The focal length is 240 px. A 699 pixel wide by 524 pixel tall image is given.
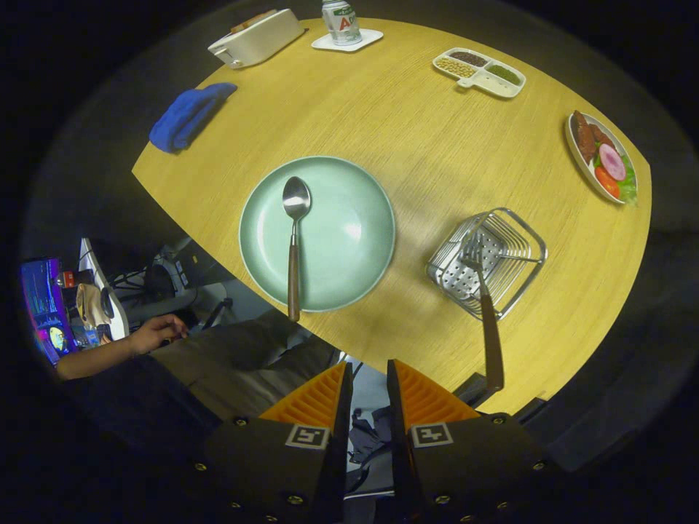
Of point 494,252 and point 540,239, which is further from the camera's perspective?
point 494,252

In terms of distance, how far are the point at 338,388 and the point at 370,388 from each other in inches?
45.59

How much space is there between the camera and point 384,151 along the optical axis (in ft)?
0.890

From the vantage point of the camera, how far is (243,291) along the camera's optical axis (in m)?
1.142

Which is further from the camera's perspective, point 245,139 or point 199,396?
point 245,139

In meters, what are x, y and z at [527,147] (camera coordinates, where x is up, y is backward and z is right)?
(0.189, -0.224, 0.239)

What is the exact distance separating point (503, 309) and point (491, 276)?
0.087 meters

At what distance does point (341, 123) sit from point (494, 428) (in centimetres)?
37.5

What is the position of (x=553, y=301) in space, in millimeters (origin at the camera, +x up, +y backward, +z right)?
(-59, -230, 273)

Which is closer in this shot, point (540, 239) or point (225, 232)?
point (540, 239)

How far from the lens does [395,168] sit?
0.885 feet

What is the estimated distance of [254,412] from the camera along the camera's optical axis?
267 mm

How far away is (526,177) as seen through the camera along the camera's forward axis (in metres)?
0.230

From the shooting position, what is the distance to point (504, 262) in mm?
244

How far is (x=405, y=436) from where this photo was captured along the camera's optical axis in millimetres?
65

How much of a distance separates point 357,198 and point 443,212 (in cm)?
10.4

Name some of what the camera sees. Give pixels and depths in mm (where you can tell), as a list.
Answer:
- pale green plate (356, 240): 278 mm
- coaster (369, 39)
- spoon (294, 247): 278 mm
- blue cloth (188, 116)
- white box (258, 36)
- fork (488, 320): 160 mm

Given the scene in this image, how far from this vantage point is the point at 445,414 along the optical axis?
74 millimetres
